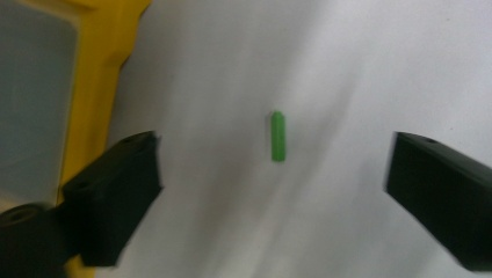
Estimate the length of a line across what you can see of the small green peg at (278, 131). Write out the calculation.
Real span ≈ 2.6 cm
Edge pixels: (278, 111), (278, 161)
Span in pixels = 161 - 111 = 50 px
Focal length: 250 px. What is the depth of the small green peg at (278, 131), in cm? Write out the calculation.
Depth = focal length * real span / span in pixels = 250 * 2.6 / 50 = 13.0 cm
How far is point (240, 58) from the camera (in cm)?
12.4
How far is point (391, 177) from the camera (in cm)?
9.4
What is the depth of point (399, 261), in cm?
13.9
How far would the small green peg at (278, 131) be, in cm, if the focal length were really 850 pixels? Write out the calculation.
Depth = focal length * real span / span in pixels = 850 * 2.6 / 50 = 44.2 cm
